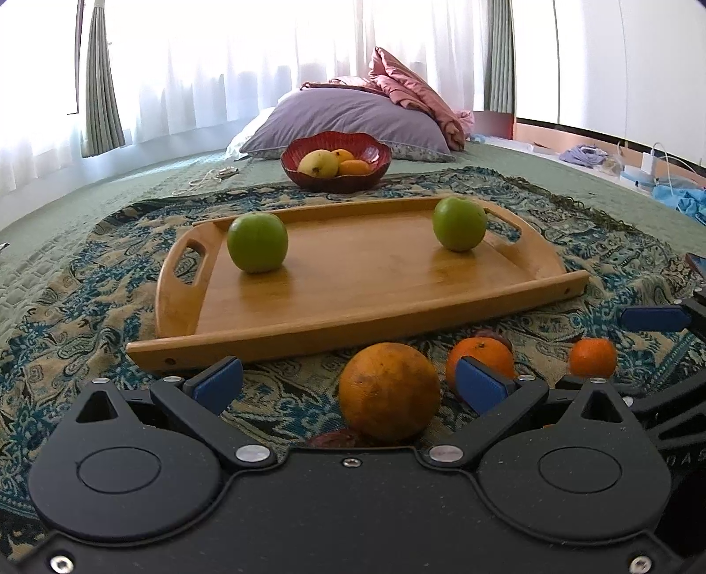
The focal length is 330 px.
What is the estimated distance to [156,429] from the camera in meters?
0.06

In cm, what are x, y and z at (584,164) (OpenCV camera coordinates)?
(86.6, -42.1, 93.7)

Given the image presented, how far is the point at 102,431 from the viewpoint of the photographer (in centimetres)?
5.5

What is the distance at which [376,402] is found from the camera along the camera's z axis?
0.467ft

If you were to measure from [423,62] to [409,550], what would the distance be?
1.95 meters

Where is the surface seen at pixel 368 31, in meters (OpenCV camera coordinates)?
(0.093, -1.275, 1.353)

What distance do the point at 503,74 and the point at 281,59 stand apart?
122.3cm

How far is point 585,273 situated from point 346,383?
9.49 inches

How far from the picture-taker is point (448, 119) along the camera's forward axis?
3.293ft

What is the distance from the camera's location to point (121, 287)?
0.29 m

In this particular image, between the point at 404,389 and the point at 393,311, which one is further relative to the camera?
the point at 393,311

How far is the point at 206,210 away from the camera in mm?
506

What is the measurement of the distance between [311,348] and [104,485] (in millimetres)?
169

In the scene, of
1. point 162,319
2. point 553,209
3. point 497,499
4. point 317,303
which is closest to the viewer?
point 497,499

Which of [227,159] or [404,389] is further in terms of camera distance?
[227,159]

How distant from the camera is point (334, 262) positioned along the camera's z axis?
1.044ft

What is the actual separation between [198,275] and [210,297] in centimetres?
3.3

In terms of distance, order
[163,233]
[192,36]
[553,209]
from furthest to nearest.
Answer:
1. [192,36]
2. [553,209]
3. [163,233]

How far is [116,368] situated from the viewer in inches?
7.59

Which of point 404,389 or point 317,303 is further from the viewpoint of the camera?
point 317,303

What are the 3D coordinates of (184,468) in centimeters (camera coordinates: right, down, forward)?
(-3.2, 3.7, 5.0)

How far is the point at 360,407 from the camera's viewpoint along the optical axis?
0.475ft

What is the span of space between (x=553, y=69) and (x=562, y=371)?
161.5cm
